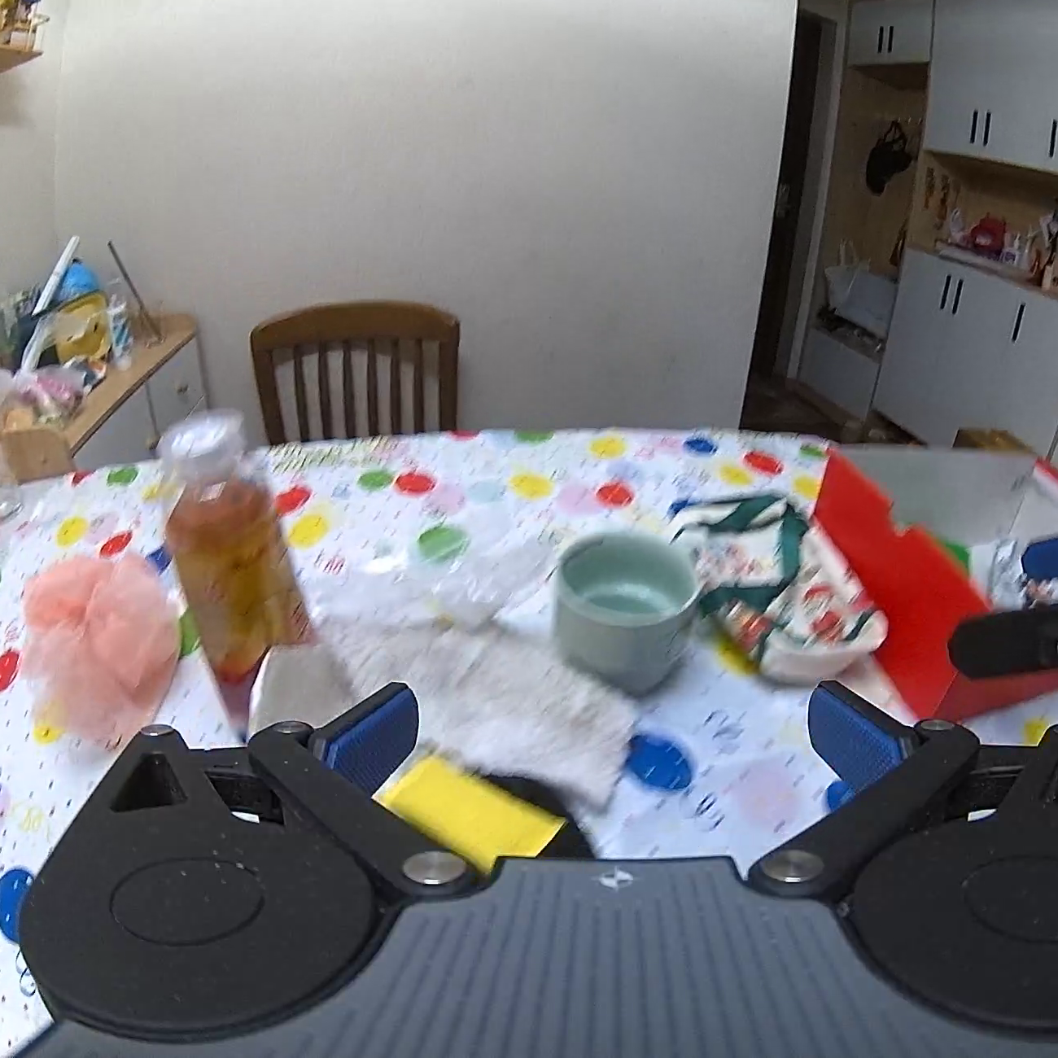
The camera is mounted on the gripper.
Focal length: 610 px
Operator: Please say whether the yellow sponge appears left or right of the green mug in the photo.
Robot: left
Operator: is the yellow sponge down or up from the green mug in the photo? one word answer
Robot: down
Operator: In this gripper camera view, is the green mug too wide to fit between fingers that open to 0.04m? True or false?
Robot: true
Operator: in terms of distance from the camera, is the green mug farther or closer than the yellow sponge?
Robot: farther
